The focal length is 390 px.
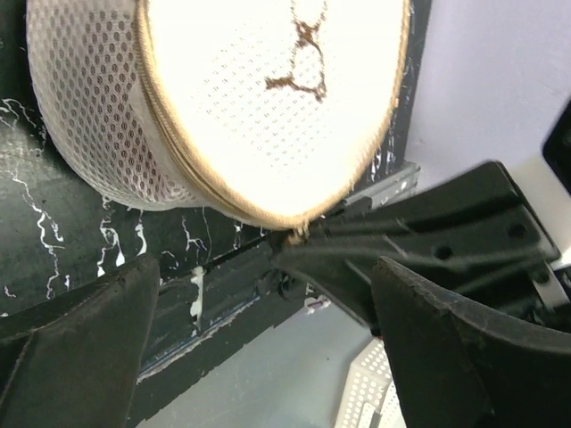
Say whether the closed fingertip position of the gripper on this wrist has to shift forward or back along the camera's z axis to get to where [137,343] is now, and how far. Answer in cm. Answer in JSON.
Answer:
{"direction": "back", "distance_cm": 2.4}

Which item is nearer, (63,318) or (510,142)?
(63,318)

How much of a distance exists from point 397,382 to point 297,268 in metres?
0.082

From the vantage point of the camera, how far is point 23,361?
2.63 inches

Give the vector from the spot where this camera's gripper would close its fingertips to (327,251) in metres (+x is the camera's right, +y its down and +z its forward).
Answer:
(0.029, -0.001, 0.038)

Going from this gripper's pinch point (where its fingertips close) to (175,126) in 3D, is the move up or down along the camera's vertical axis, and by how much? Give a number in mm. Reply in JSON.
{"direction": "up", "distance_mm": 48}

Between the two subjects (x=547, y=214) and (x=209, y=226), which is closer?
(x=547, y=214)

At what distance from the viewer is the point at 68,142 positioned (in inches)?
7.40

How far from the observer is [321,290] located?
20.6 centimetres

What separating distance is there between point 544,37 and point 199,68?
59.2 centimetres

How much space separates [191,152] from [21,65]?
0.123 m

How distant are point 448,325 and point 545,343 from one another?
2.2cm

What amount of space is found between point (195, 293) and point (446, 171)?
51.5 centimetres

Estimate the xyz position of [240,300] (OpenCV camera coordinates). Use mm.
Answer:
(-47, 89, 399)

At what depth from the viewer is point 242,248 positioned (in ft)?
1.234

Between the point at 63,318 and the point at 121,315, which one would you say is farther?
the point at 121,315

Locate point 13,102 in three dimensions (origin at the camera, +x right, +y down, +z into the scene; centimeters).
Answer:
(-13.7, -5.6, 18.7)

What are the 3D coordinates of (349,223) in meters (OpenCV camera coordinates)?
(0.032, 0.005, 0.196)

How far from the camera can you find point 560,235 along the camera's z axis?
0.188m

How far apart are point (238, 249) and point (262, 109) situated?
232 mm

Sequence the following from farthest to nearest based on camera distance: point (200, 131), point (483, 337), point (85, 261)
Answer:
point (85, 261) > point (200, 131) > point (483, 337)

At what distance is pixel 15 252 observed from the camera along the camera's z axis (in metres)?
0.208

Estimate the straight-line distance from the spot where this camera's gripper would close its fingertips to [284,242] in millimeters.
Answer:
41

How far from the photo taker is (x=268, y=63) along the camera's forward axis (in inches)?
5.96

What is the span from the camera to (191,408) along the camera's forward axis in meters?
0.382

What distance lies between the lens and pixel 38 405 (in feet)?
0.235

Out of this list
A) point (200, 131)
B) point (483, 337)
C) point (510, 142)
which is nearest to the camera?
point (483, 337)
